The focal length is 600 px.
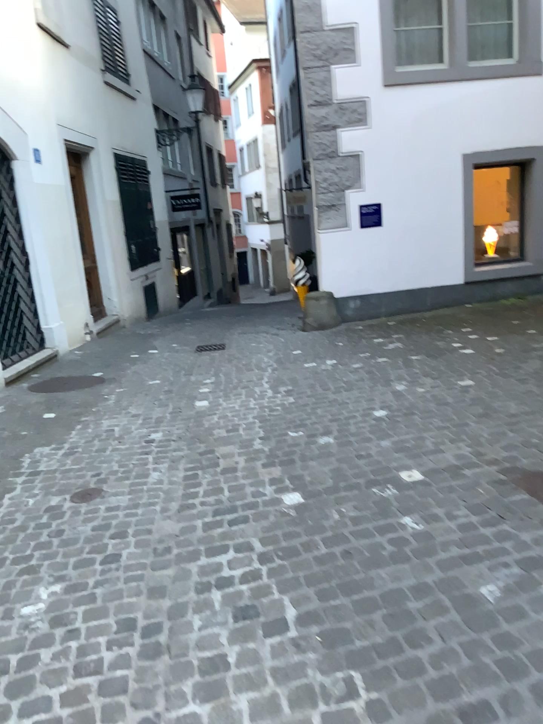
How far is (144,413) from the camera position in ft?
15.0

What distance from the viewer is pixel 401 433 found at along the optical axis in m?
3.52

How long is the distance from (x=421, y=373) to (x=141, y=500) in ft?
8.29

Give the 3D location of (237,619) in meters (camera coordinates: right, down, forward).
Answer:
(-0.11, 0.90, 2.05)

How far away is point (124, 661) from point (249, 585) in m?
0.51

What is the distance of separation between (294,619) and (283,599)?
0.12 m

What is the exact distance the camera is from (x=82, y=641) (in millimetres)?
2021

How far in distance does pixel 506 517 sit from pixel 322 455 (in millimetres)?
1139

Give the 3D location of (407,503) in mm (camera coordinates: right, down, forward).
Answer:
(604, 658, 2660)

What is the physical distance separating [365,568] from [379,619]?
292 mm

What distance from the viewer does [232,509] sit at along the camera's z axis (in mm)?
2869

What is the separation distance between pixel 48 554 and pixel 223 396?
236cm

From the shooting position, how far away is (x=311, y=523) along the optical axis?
262cm

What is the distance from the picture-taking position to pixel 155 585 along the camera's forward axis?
91.2 inches

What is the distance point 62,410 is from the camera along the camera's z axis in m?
4.79

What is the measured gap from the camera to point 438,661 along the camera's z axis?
1.73 m

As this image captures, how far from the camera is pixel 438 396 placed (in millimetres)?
4090

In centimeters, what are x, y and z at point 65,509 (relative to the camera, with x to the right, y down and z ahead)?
(-103, 78, 303)
